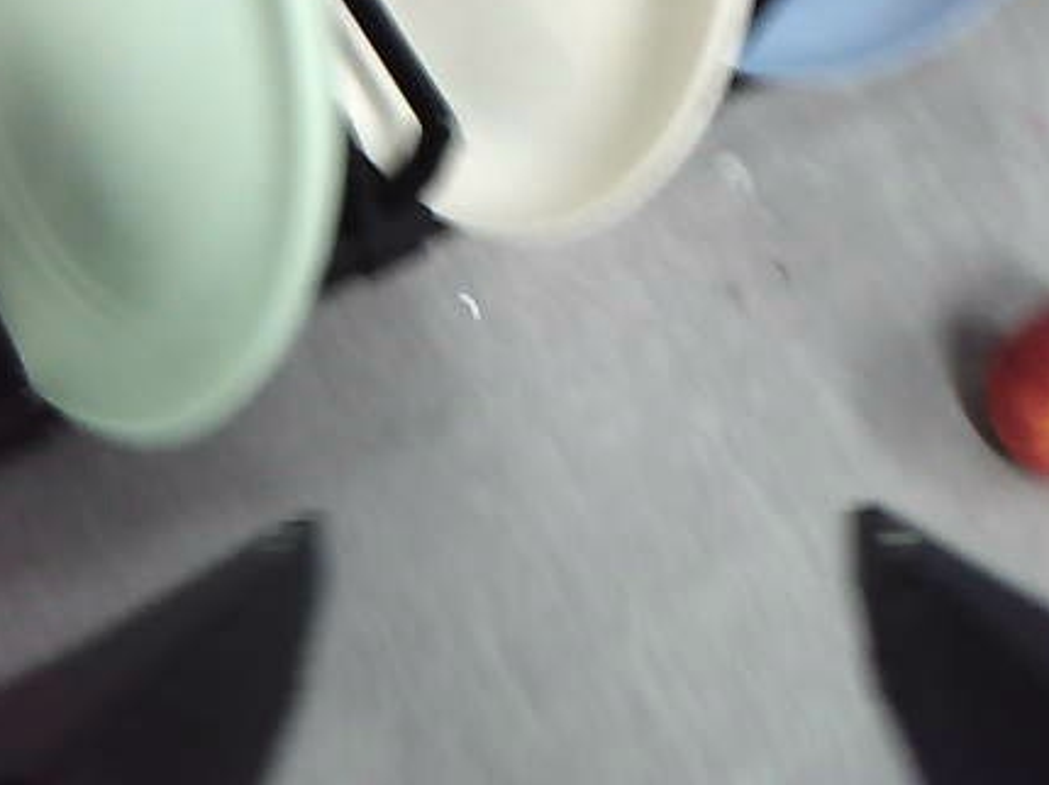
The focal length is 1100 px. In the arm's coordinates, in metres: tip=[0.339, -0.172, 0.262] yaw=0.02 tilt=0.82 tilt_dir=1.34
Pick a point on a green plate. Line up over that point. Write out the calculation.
Green plate: pixel (86, 76)
Spot straight below the gripper: (391, 742)
Error right in the picture ≈ -0.099 m
Error up in the picture ≈ 0.155 m
Picture right, in the arm's axes = (cos(yaw), sin(yaw)) = (cos(0.02), sin(0.02)) = (1.000, 0.020)
Picture up, in the arm's axes = (-sin(yaw), cos(yaw)) = (-0.020, 1.000)
Move = error right × picture right + error up × picture up = -0.099 × (1.000, 0.020) + 0.155 × (-0.020, 1.000) = (-0.102, 0.153) m
Goal = tip + move = (0.339, -0.172) + (-0.102, 0.153) = (0.237, -0.019) m
Length of the move = √((-0.102)² + 0.153²) = 0.184 m
Lined up to begin with (within 0.02 m)? 0.184 ≥ 0.02, so no
